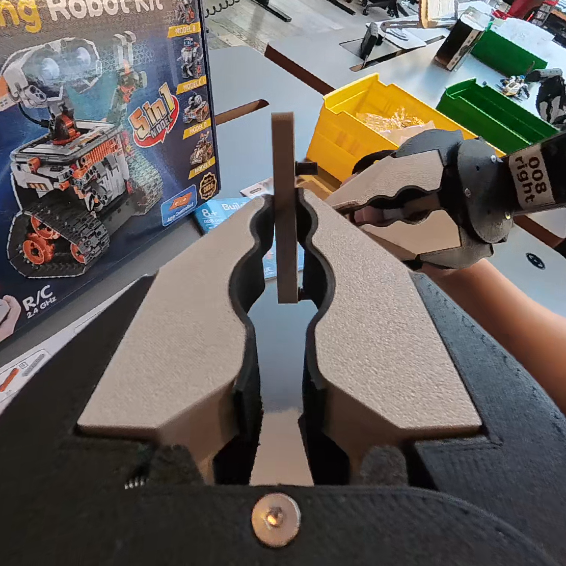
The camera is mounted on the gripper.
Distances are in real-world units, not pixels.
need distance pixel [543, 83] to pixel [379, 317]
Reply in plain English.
Pixel [543, 83] and pixel [379, 317] sit about 151.5 cm from each other.
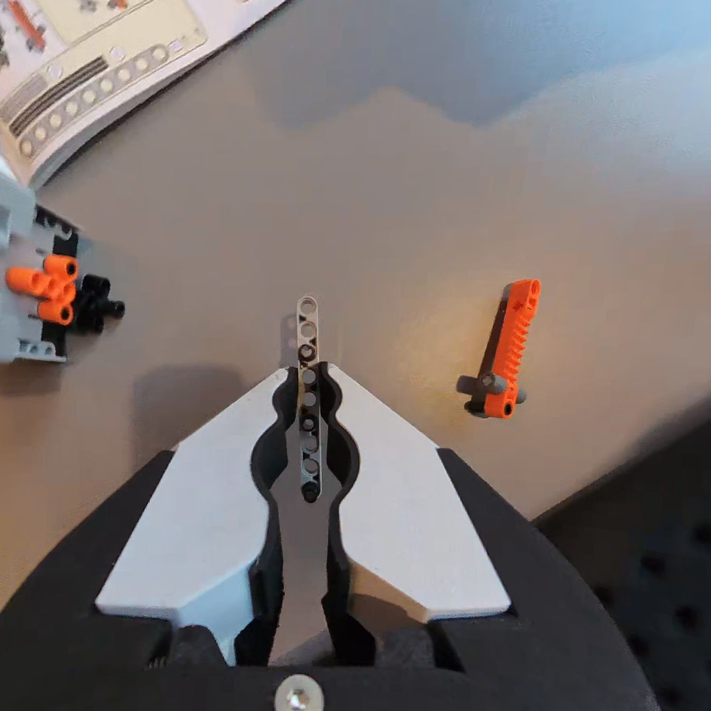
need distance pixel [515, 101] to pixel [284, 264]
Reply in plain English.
Pixel [515, 101] and pixel [284, 264] sit about 11.2 cm from each other.
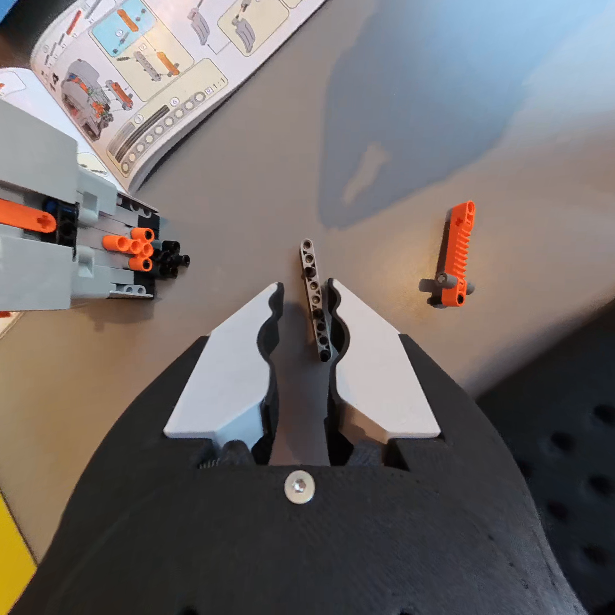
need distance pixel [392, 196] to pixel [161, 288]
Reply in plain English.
Pixel [392, 196] and pixel [161, 288] sit about 15.7 cm from each other.
